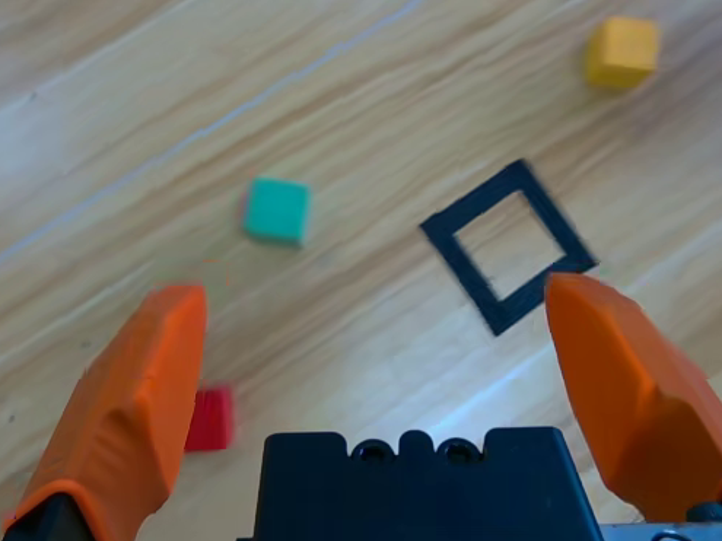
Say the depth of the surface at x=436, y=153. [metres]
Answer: Maybe 0.452 metres.
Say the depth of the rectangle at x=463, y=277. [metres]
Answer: Maybe 0.440 metres.
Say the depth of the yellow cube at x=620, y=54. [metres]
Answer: Maybe 0.431 metres.
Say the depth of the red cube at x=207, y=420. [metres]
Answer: Maybe 0.382 metres.
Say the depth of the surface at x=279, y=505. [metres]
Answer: Maybe 0.074 metres.
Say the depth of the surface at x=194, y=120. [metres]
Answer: Maybe 0.443 metres.
